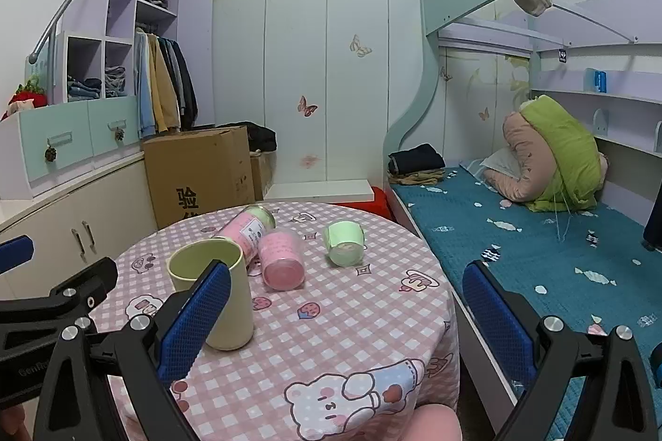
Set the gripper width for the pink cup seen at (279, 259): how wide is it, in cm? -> 5.6 centimetres wide.
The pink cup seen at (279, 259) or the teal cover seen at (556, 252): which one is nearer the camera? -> Closer: the pink cup
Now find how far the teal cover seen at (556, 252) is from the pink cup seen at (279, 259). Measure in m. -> ~1.008 metres
